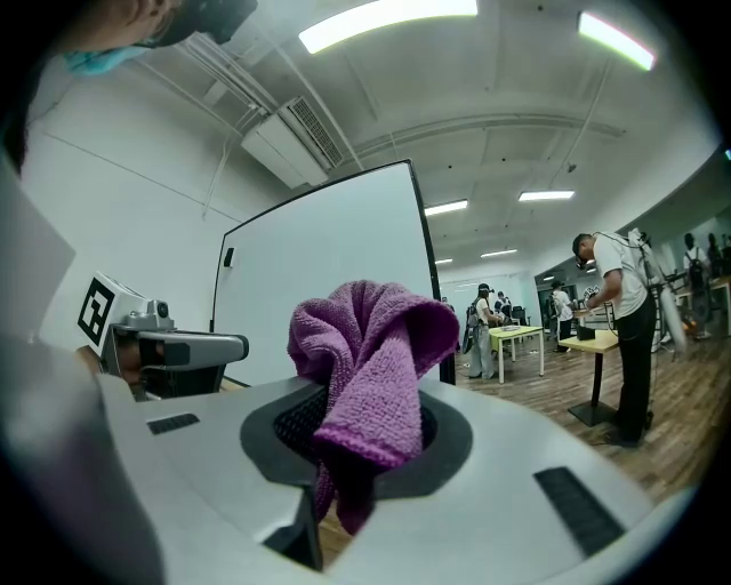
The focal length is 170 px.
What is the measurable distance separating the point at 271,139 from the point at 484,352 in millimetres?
3807

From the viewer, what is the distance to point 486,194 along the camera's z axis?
9.654 feet

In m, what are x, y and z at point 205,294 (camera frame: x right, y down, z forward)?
(-1.256, 0.051, 1.073)

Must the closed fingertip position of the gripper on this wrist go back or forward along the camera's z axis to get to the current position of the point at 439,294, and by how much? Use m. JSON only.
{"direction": "forward", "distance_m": 0.334}

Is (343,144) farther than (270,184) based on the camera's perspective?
No

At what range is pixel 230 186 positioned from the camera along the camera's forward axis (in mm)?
1285

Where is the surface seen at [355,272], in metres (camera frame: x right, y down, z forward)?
(-0.028, -0.048, 0.537)

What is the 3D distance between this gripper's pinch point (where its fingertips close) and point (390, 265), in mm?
419

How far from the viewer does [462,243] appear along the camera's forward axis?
4.430 metres

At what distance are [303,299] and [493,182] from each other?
3939 mm

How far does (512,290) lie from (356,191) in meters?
5.413

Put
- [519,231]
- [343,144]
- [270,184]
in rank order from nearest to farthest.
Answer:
[343,144] < [270,184] < [519,231]

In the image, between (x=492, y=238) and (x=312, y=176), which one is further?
(x=492, y=238)

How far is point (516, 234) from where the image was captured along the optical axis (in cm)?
396.0

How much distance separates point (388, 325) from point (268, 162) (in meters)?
2.189

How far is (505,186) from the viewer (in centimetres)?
260.8

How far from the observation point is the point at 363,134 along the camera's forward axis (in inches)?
67.30

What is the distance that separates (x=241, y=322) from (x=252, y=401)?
32.72 inches

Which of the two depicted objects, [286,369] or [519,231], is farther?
[519,231]

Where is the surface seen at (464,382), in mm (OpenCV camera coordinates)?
(1574, 1493, 2305)

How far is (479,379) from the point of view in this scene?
2.245 meters

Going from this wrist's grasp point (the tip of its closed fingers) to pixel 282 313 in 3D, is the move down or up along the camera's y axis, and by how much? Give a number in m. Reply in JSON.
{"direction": "down", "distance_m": 0.045}

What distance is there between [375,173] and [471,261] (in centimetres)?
473.0

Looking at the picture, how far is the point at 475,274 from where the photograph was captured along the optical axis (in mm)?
4190

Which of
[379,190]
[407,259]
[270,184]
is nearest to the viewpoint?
[407,259]

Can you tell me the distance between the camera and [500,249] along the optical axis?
13.391 ft

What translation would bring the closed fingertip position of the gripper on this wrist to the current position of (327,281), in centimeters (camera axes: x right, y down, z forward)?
(-11.8, -7.4, 46.1)
